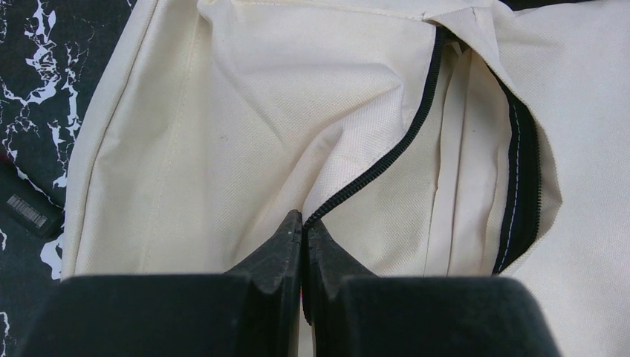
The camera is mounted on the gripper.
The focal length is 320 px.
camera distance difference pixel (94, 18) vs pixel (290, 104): 12.4 cm
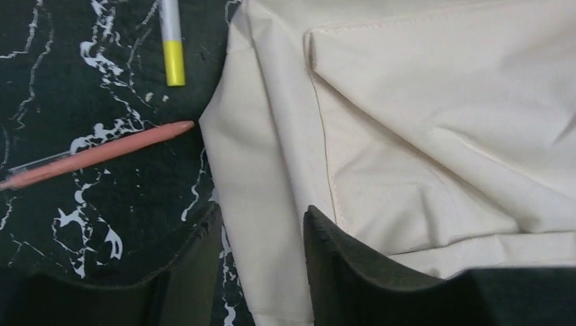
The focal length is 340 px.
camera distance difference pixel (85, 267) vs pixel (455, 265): 3.6 cm
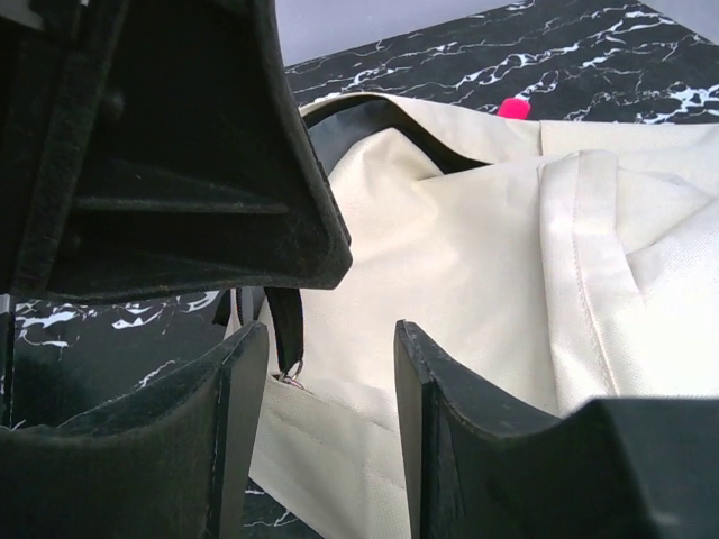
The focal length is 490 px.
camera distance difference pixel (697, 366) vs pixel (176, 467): 12.8 cm
